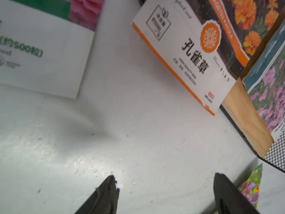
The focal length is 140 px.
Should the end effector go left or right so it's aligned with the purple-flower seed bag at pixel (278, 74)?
Right
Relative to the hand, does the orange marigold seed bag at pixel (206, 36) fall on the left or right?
Right
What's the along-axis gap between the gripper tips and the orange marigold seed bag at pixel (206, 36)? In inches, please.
2.2 inches
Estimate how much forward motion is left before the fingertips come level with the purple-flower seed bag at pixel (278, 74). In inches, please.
4.4 inches
